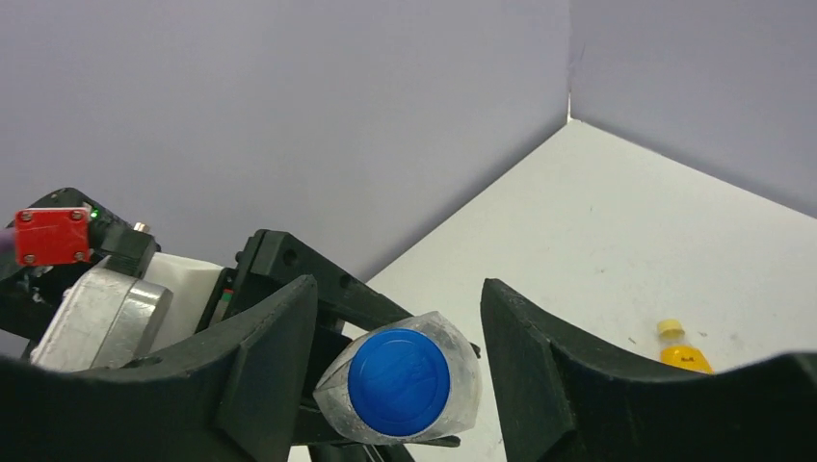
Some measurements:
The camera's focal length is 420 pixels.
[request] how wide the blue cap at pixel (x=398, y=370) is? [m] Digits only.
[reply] 0.028
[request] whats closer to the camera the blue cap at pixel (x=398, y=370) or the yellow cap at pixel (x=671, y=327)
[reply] blue cap
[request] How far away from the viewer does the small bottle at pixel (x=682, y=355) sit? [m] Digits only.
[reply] 0.529
